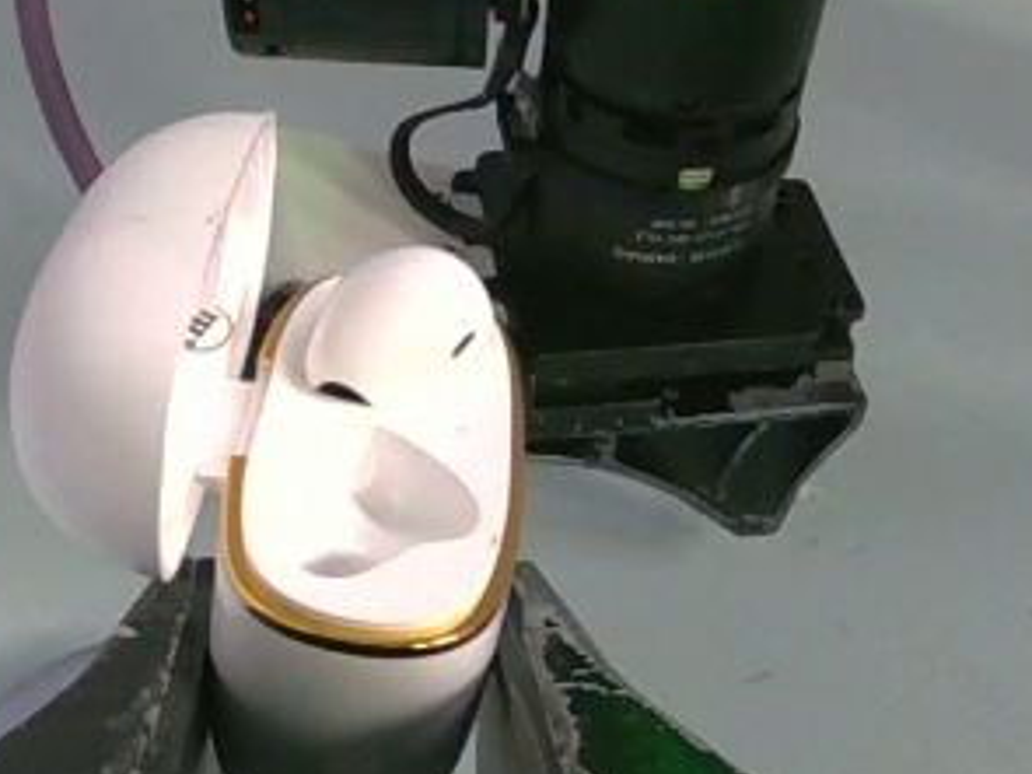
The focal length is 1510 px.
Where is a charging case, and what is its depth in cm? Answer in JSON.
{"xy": [169, 411], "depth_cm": 10.4}
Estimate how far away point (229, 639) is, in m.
0.113
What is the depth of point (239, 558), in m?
0.110
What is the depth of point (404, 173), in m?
0.381
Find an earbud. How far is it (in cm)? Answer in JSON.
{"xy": [407, 313], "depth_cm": 12.8}
